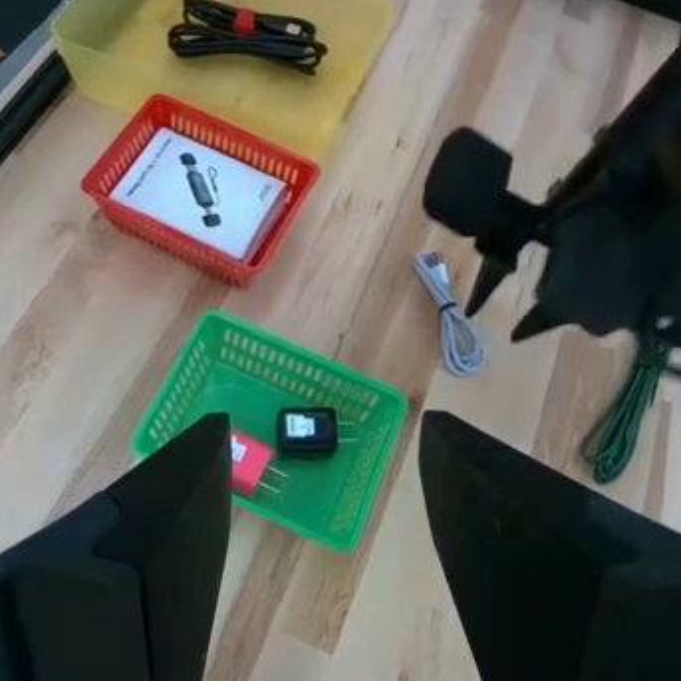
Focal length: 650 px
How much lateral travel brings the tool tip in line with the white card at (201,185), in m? 0.070 m left.
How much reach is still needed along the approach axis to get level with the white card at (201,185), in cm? 42.4 cm.
